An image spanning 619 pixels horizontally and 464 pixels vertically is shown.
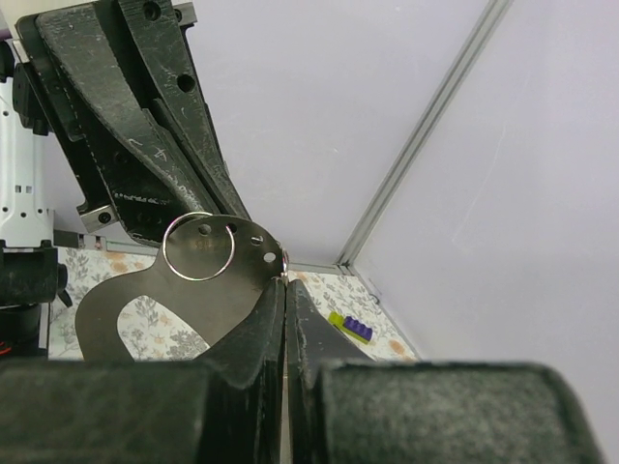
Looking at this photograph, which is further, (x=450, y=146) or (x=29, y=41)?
(x=450, y=146)

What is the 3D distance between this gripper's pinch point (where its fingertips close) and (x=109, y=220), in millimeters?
107

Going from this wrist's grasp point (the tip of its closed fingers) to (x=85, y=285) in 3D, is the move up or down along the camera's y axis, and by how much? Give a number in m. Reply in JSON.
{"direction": "down", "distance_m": 0.066}

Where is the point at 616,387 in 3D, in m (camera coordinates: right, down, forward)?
(0.462, 0.234, 0.646)

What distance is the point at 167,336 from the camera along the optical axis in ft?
2.10

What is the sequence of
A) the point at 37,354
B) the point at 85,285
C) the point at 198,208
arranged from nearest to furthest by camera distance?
the point at 198,208 < the point at 37,354 < the point at 85,285

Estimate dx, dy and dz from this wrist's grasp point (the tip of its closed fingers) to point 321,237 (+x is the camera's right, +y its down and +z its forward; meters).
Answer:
(0.038, -0.006, 0.944)

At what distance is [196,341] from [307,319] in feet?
1.99

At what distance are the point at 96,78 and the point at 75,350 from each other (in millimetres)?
508

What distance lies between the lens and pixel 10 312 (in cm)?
48.2

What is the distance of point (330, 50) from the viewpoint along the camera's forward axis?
31.79 inches

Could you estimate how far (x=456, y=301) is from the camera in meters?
0.88

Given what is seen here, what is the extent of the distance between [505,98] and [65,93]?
0.87 metres

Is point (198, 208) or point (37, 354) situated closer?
point (198, 208)

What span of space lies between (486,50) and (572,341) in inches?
23.43

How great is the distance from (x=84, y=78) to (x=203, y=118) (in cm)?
4.6

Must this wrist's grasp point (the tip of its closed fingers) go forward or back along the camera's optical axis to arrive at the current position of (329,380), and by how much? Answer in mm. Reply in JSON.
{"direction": "back", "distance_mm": 114}

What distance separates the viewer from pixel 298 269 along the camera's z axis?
100.8 cm

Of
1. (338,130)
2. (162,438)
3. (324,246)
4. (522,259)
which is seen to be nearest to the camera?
(162,438)

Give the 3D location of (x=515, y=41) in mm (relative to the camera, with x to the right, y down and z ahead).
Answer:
(405, -377, 845)

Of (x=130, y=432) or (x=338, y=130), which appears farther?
(x=338, y=130)

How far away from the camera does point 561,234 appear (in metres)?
0.73

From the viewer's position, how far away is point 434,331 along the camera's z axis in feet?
3.01

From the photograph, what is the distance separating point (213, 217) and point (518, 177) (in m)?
0.79

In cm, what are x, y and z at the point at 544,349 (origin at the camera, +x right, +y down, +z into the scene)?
(40.3, 20.3, 73.4)

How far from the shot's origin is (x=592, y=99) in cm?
72.0

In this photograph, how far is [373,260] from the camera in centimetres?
109.5
